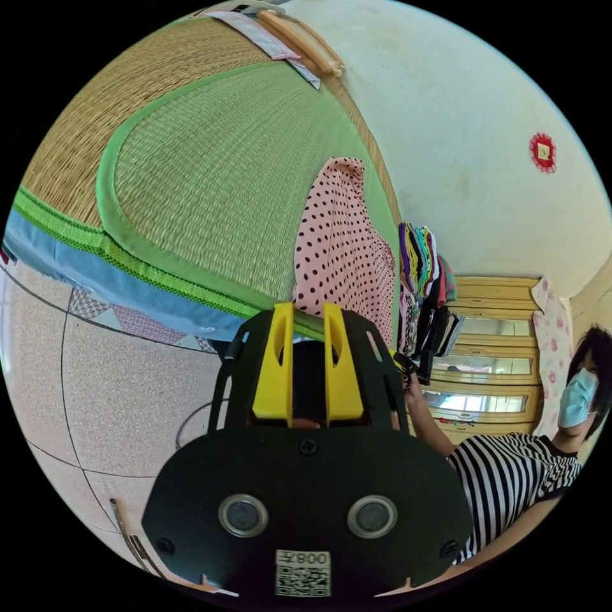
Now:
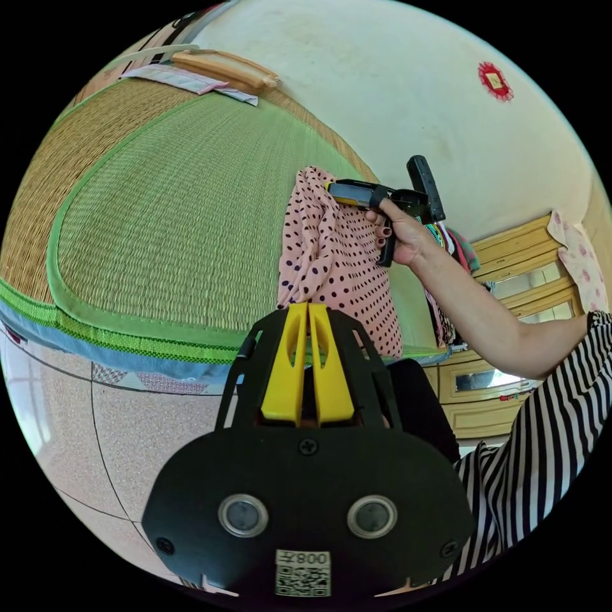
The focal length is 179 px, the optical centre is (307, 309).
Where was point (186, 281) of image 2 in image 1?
[241, 244]
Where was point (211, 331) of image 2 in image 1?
[254, 293]
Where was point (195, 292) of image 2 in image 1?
[246, 256]
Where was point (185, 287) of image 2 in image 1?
[240, 250]
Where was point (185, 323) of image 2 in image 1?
[235, 280]
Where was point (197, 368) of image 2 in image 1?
[224, 320]
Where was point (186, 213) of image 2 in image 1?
[249, 182]
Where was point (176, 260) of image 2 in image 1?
[236, 223]
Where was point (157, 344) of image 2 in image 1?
[208, 293]
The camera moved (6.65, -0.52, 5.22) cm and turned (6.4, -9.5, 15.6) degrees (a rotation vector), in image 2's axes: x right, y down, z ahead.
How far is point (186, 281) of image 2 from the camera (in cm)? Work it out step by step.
Same point in image 1: (241, 244)
Lens distortion: too large to triangulate
Depth ~ 15.9 cm
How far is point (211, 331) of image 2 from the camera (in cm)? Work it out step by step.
Same point in image 1: (254, 293)
Lens distortion: too large to triangulate
Depth ~ 16.6 cm
